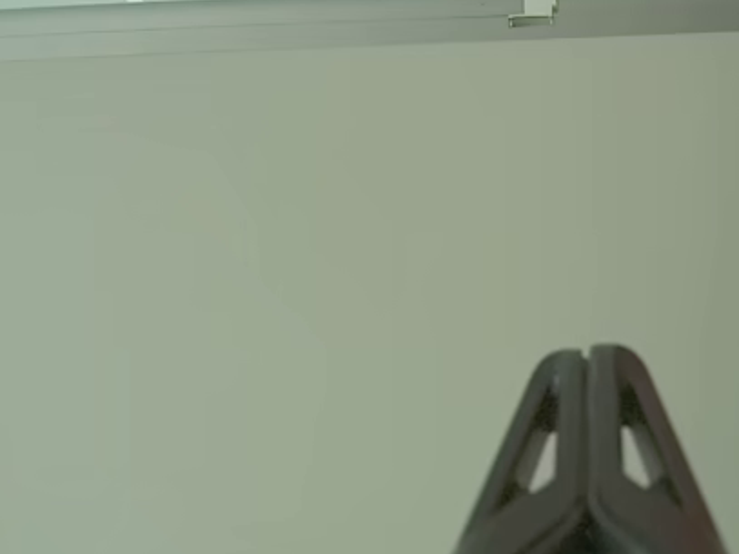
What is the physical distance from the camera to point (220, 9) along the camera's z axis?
0.720 m

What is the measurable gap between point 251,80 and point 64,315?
28.5cm

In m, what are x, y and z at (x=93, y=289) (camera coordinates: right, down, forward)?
(-0.234, 0.012, 0.850)

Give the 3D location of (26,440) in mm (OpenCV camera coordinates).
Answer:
(-321, 158, 940)

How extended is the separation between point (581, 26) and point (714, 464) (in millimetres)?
470

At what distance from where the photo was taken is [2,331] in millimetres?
880

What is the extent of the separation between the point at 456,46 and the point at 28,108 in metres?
0.340

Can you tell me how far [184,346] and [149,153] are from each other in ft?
0.610

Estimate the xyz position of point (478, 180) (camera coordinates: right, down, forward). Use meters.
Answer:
(0.094, -0.082, 0.762)

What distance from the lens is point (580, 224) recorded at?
76.8cm

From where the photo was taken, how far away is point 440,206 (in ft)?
2.546

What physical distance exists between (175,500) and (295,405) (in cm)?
17.4

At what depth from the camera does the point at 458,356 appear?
2.784 ft

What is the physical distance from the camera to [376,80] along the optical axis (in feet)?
2.404

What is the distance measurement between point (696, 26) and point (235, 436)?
1.880 ft

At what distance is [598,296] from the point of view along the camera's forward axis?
80.0cm

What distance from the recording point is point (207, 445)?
0.925m

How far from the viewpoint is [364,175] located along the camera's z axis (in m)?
0.770
